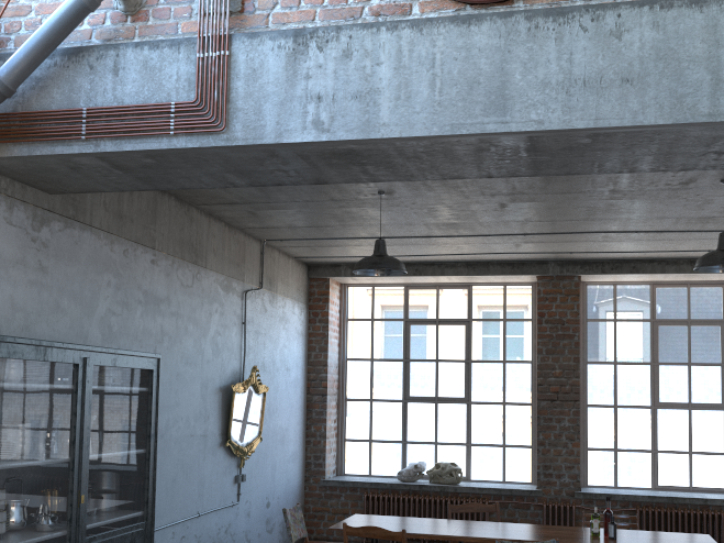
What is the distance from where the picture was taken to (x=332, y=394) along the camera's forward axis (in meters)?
14.1

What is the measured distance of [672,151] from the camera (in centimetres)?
566

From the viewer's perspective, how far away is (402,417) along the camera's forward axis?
14.3 m

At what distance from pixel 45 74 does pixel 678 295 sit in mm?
10197

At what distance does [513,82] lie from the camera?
5.32 m

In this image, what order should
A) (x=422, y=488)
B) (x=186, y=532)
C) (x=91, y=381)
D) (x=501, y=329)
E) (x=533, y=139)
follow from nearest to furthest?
(x=533, y=139) < (x=91, y=381) < (x=186, y=532) < (x=422, y=488) < (x=501, y=329)

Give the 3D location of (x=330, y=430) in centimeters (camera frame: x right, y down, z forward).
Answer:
(-46, 229, 1399)

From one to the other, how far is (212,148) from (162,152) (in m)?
0.33

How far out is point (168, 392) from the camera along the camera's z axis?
910 cm

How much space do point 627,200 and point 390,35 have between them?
4.56 meters

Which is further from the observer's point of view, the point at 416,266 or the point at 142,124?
the point at 416,266

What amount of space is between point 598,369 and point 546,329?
116 centimetres

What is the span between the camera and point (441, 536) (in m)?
7.94

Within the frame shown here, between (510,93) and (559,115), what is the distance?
289 millimetres

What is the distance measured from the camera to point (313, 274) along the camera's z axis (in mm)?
14021

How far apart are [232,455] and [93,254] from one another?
388 centimetres

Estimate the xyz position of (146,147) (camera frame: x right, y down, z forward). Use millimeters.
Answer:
(-1275, -731, 5724)

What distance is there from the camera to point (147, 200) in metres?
8.71

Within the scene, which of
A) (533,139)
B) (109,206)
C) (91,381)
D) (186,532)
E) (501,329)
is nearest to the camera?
(533,139)

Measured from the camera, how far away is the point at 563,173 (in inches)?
245

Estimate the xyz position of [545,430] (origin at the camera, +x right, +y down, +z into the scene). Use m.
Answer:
(2.45, 2.13, 13.16)

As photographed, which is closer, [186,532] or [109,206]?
[109,206]
